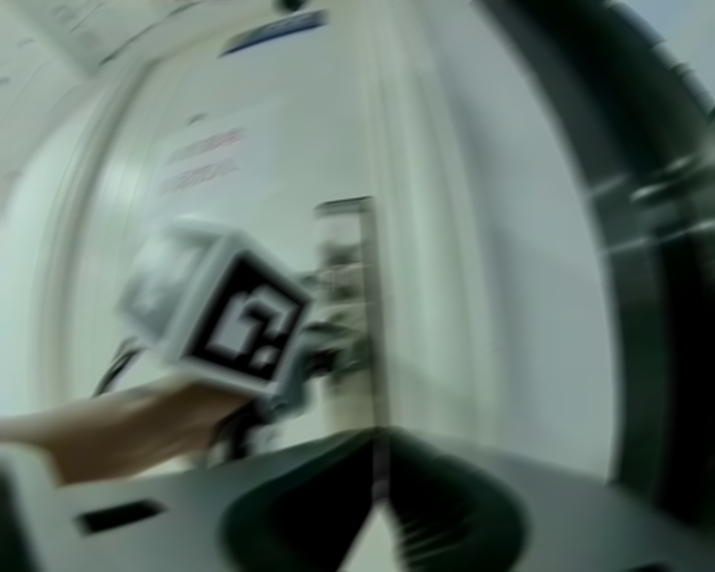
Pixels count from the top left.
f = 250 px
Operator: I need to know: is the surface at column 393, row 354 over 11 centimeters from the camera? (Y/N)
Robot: Y.
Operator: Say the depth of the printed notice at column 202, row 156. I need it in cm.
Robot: Around 42.5 centimeters.
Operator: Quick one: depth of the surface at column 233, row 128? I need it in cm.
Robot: The surface at column 233, row 128 sits about 42.8 centimeters away.
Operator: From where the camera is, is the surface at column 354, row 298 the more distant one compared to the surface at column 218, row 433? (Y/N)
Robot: Y.
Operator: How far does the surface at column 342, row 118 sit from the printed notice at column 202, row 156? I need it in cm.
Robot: 27.5 centimeters or so.
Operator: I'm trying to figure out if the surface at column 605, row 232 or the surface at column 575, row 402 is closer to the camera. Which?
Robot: The surface at column 575, row 402 is the nearer one.
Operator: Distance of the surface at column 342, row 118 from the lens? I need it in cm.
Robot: It's roughly 39.0 centimeters from the lens.
